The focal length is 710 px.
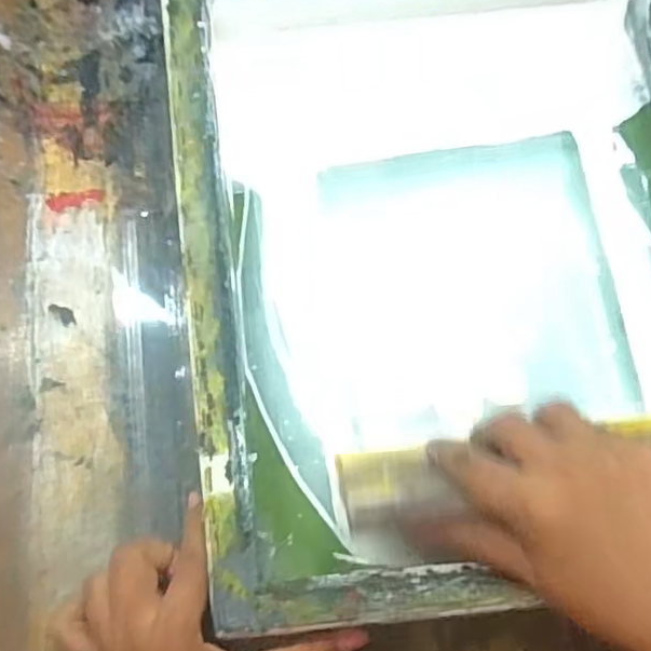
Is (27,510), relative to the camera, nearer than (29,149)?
Yes

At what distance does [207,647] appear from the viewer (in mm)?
350

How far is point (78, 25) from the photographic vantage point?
1.887ft

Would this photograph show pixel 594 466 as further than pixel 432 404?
No

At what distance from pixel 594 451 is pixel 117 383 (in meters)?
0.292

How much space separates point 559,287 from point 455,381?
0.311 feet

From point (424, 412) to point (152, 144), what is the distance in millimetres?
272

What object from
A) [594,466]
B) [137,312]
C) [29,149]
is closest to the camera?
[594,466]

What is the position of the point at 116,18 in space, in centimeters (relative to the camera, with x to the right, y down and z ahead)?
(-15.5, -22.2, 57.6)

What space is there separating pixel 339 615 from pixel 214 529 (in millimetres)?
83

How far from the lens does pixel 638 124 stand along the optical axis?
0.522 m

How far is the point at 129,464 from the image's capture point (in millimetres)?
439

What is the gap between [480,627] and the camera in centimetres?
52.7

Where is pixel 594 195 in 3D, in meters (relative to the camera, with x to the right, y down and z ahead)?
(0.182, -0.084, 0.503)

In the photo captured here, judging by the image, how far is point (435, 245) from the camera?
49.5 cm

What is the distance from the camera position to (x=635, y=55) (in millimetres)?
538

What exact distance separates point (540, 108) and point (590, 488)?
303 millimetres

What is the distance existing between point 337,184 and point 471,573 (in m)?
0.278

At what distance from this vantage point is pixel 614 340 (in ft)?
1.519

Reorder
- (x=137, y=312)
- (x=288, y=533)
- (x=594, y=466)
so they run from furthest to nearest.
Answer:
1. (x=137, y=312)
2. (x=288, y=533)
3. (x=594, y=466)

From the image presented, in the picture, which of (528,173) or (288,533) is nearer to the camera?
(288,533)

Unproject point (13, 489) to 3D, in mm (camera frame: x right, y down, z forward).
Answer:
(-192, 102, 431)

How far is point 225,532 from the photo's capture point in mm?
380
